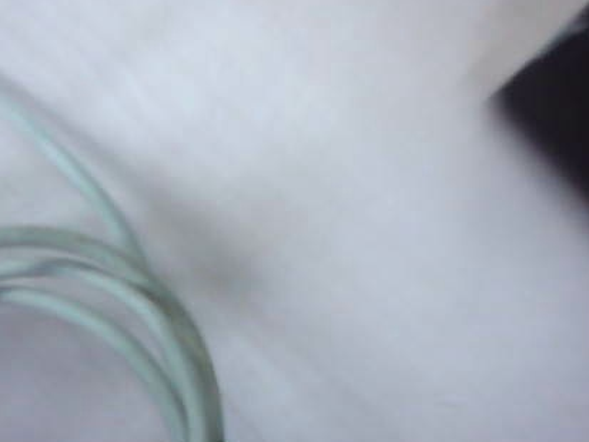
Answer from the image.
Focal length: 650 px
Distance of point (23, 116) relative to point (554, 407)? (Unit: cm) No need to be exact.
11 cm
what is distance between point (285, 273) and point (451, 290)
(Unit: cm) No need to be exact.
3 cm
Could you estimate how far point (258, 258) is from the camera? (Unit: cm) No need to be exact.
12 cm
What distance is there between point (258, 258) and point (459, 305)? (Unit: cm) No need to be exact.
4 cm
So is point (285, 273) further from the camera than 8.7 cm, would you say? (yes/no)
yes
does point (451, 290) sit further than 20 cm away from the lens
(yes/no)
no
Give me the depth of point (459, 305). (Unit: cm) No need to be exact.
12 cm
How far is point (538, 371) from me, looking through this camera? (Unit: cm) No need to be exact.
12 cm
